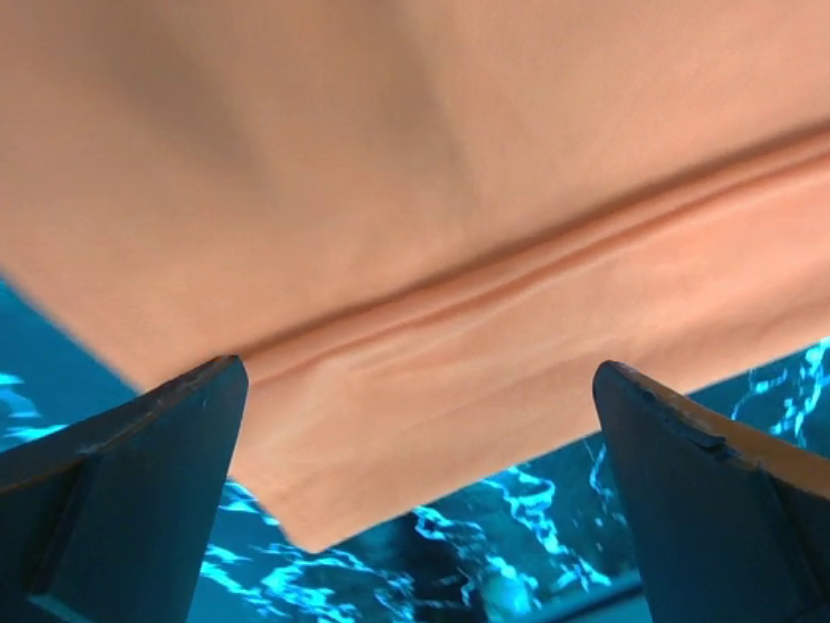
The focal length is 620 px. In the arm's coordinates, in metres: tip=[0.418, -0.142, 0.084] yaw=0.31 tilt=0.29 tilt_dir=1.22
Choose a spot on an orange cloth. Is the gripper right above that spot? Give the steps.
Orange cloth: pixel (441, 145)
Where the gripper would land: (384, 230)
Gap right in the picture ≈ 0.018 m
Gap up in the picture ≈ 0.029 m
Picture right, in the arm's axes = (cos(yaw), sin(yaw)) = (cos(0.31), sin(0.31)) = (0.952, 0.305)
Picture up, in the arm's axes = (-sin(yaw), cos(yaw)) = (-0.305, 0.952)
Move = gap right × picture right + gap up × picture up = 0.018 × (0.952, 0.305) + 0.029 × (-0.305, 0.952) = (0.008, 0.033) m
New position = tip + move = (0.418, -0.142) + (0.008, 0.033) = (0.426, -0.109) m
Length of the move = √(0.008² + 0.033²) = 0.034 m
Lined up (within 0.02 m)? 0.034 ≥ 0.02, so no
